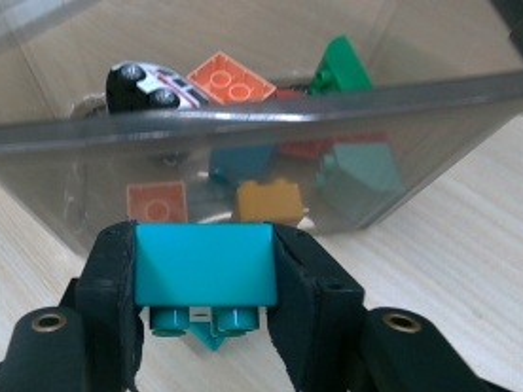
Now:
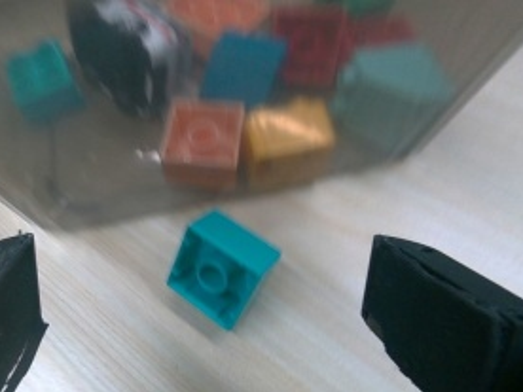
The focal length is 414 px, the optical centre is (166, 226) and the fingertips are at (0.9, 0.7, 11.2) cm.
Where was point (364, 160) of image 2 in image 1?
[335, 225]
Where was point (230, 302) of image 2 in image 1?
[217, 329]
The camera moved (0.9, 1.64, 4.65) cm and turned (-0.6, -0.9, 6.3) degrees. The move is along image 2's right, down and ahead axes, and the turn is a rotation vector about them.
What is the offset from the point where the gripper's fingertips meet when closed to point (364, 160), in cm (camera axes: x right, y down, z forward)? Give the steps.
Match in image 1: (335, 225)
Lens distortion: small
With the camera's turn undone = (335, 225) rotated by (0.6, 0.9, -6.3) degrees = (341, 202)
Shift in y = 202 - 160 = 42 px
Pixels from centre = 202 - 226 = -24 px
Depth = (focal length * move down - pixels from centre * move ahead) / shift = (414 * 1.64 - (-24) * 4.65) / 42 = (678.96 - (-111.6)) / 42 = 790.56 / 42 = 18.8 cm
Right of the camera = (x - centre x) * depth / focal length = (364 - 166) * 18.8 / 414 = 9.0 cm
Down from the camera = (y - centre y) * depth / focal length = (160 - 226) * 18.8 / 414 = -3.0 cm
Offset = (right, down, depth) - fingertips = (9.0, -3.0, 18.8) - (0.9, 0.7, 11.2) = (8.1, -3.7, 7.6) cm
Is that point where the fingertips would close? no
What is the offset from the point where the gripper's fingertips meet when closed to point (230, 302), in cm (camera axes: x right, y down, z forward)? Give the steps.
Match in image 1: (217, 329)
Lens distortion: small, but there's too little parallax to triangulate reliably
Estimated depth ≈ 15.4 cm
Right of the camera = (x - centre x) * depth / focal length = (230 - 166) * 15.4 / 414 = 2.4 cm
Down from the camera = (y - centre y) * depth / focal length = (302 - 226) * 15.4 / 414 = 2.8 cm
Offset = (right, down, depth) - fingertips = (2.4, 2.8, 15.4) - (0.9, 0.7, 11.2) = (1.5, 2.1, 4.2) cm
Is that point where the fingertips would close? no
